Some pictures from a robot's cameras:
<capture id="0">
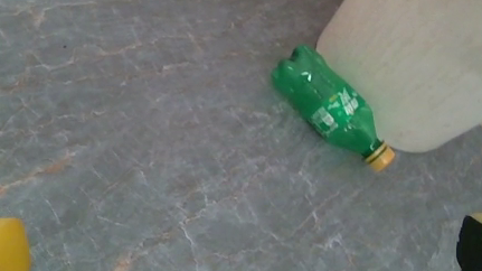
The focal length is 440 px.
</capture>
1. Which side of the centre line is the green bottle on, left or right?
right
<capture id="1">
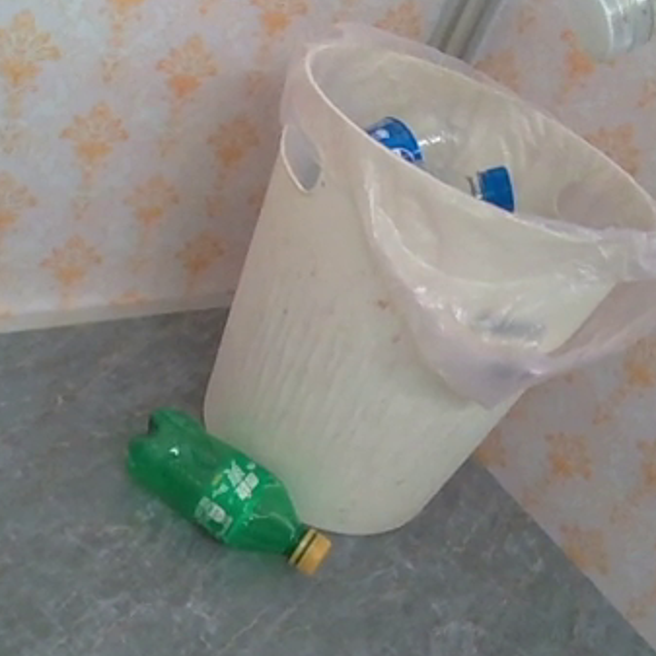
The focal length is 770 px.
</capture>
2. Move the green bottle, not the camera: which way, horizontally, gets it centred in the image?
right
